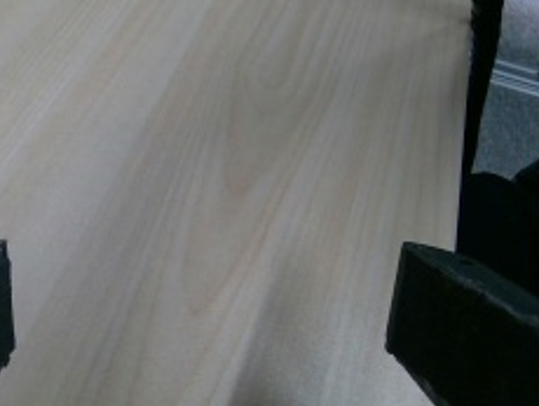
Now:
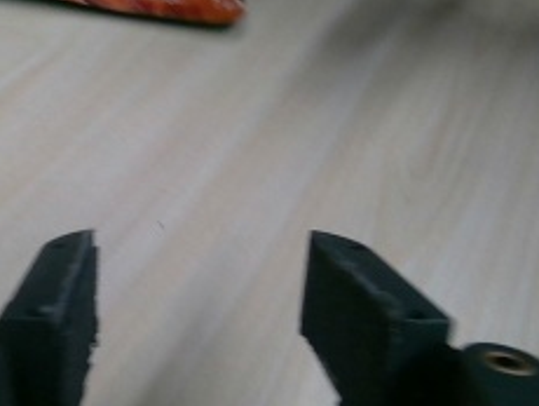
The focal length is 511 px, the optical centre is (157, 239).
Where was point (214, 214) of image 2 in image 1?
[43, 170]
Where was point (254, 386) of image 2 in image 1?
[96, 347]
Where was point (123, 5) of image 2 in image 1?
out of view
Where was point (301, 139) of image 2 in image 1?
[139, 72]
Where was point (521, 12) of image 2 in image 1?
out of view
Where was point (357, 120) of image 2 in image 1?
[201, 41]
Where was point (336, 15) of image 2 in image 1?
out of view
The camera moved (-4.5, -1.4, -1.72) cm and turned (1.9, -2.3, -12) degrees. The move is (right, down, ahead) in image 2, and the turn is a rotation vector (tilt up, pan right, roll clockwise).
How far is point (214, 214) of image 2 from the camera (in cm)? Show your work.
Same point in image 1: (43, 170)
Lens distortion: small
With the camera's turn undone = (43, 170) rotated by (-1.9, 2.3, 12) degrees = (79, 168)
Shift in x = 79 - 214 = -135 px
Pixels from centre = 79 - 157 = -78 px
Depth = (focal length · move right - pixels from centre · move ahead) / shift = (511 · (-4.5) - (-78) · (-1.72)) / (-135) = (-2299.5 - 134.16) / (-135) = -2433.66 / (-135) = 18.0 cm
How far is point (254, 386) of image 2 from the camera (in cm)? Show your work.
Same point in image 1: (96, 347)
Lens distortion: small
With the camera's turn undone = (96, 347) rotated by (-1.9, 2.3, 12) degrees = (93, 351)
Shift in x = 93 - 254 = -161 px
Pixels from centre = 93 - 157 = -64 px
Depth = (focal length · move right - pixels from centre · move ahead) / shift = (511 · (-4.5) - (-64) · (-1.72)) / (-161) = (-2299.5 - 110.08) / (-161) = -2409.58 / (-161) = 15.0 cm
